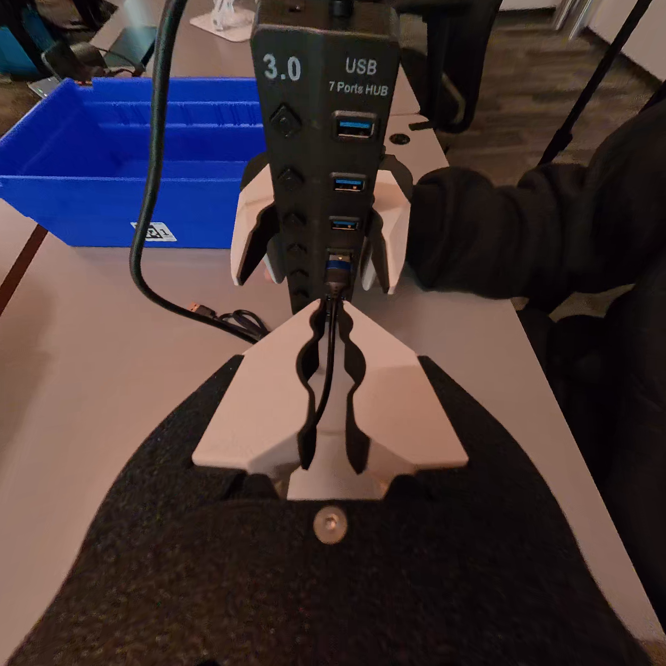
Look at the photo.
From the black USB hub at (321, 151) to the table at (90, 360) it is 12.8 inches.
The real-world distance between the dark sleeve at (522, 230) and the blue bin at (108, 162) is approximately 22.6 inches.
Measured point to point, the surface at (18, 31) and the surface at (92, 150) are 119.6 inches apart.
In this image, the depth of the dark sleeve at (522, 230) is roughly 11.0 inches.
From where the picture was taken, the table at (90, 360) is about 11.4 inches away.
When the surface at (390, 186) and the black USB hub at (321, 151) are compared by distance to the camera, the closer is the black USB hub at (321, 151).
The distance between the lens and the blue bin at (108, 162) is 16.8 inches.
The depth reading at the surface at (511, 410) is 10.3 inches.
